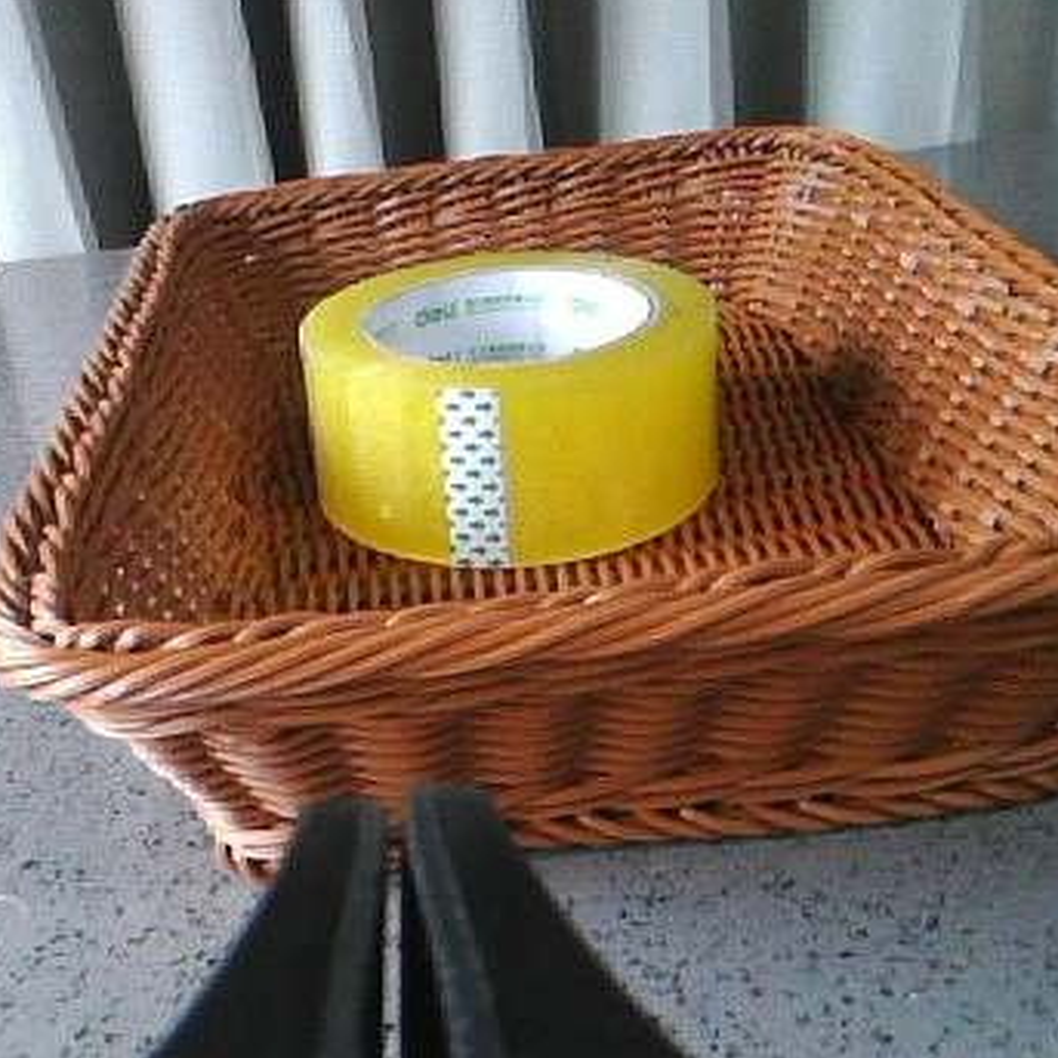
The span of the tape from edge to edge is 10.6 centimeters.
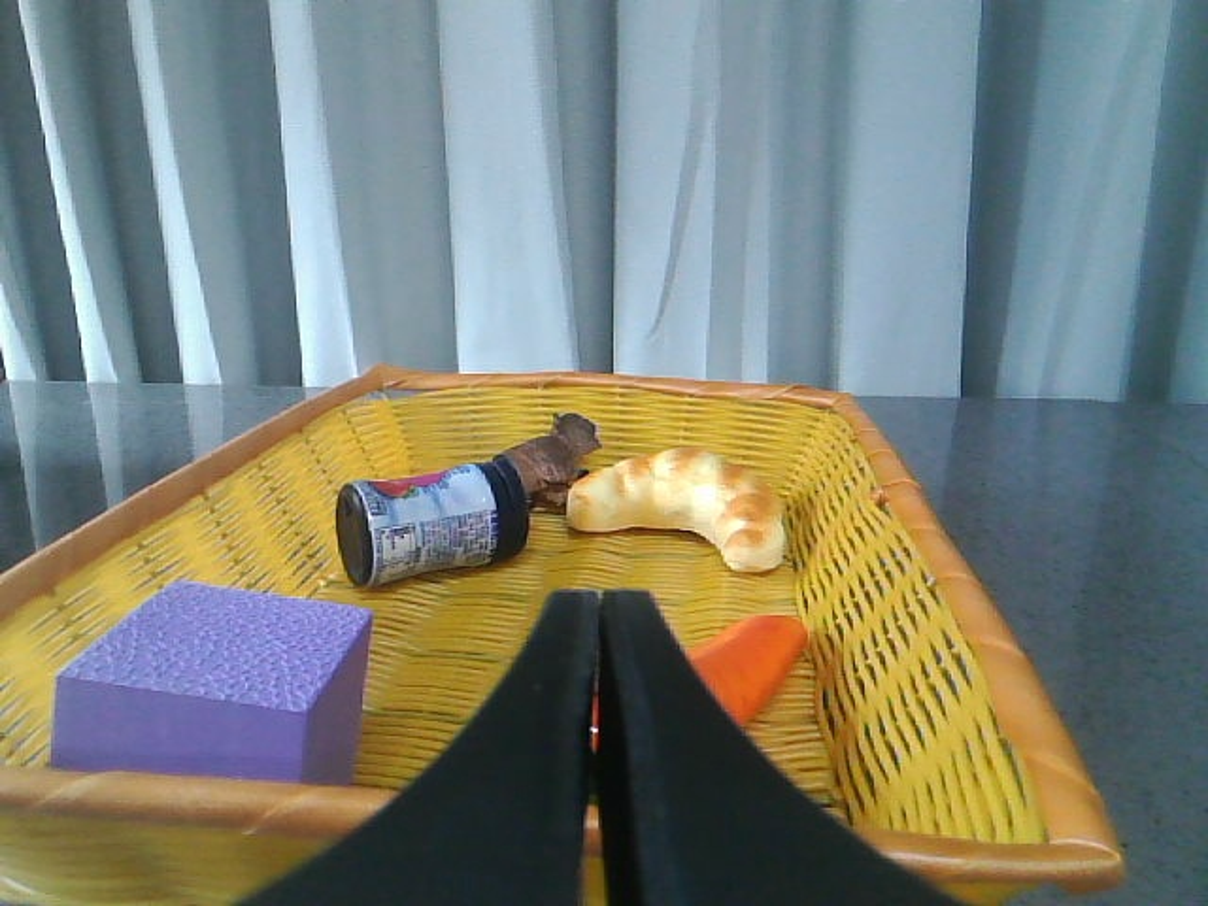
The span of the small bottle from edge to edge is 4.2 centimeters.
